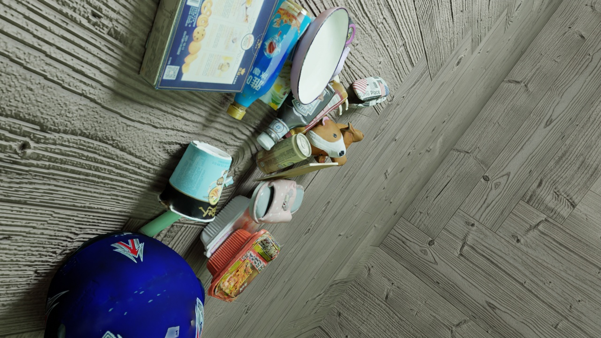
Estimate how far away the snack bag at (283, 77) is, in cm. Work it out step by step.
Endpoints: (315, 17), (266, 103)
Physical size ≈ 19.2 cm
Size in the image = √((315 − 266)² + (103 − 17)²) = 99 px
Focal length ≈ 430 px
Distance from the camera = focal length × physical size / size in the image = 430 × 19.2 / 99 = 83.4 cm
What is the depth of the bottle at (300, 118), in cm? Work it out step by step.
Endpoints: (264, 149), (330, 84)
Physical size ≈ 19.7 cm
Size in the image = √((330 − 264)² + (149 − 84)²) = 93 px
Distance from the camera = focal length × physical size / size in the image = 430 × 19.7 / 93 = 91.1 cm
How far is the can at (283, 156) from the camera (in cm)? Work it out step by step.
Endpoints: (257, 165), (309, 142)
Physical size ≈ 12.6 cm
Size in the image = √((309 − 257)² + (165 − 142)²) = 57 px
Distance from the camera = focal length × physical size / size in the image = 430 × 12.6 / 57 = 95.1 cm
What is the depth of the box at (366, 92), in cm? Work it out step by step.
Endpoints: (349, 88), (389, 89)
Physical size ≈ 11.0 cm
Size in the image = √((389 − 349)² + (89 − 88)²) = 40 px
Distance from the camera = focal length × physical size / size in the image = 430 × 11.0 / 40 = 118.2 cm
